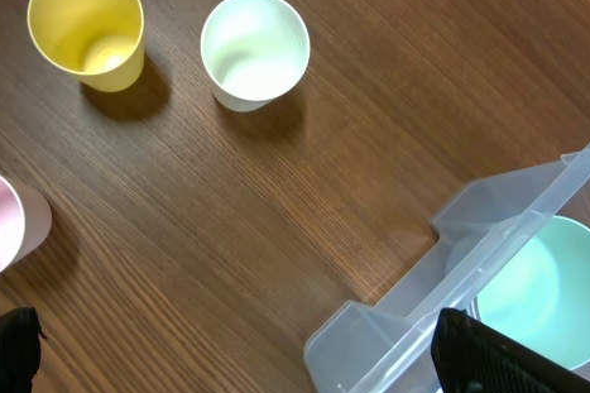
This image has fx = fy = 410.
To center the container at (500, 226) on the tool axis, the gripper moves 17 cm to the right and 7 cm down.
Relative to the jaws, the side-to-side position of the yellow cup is 12 cm to the left.
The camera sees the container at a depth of 26 cm.
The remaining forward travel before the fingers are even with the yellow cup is 27 cm.
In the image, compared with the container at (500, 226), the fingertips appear lower.
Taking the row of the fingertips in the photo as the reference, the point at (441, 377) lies below it.
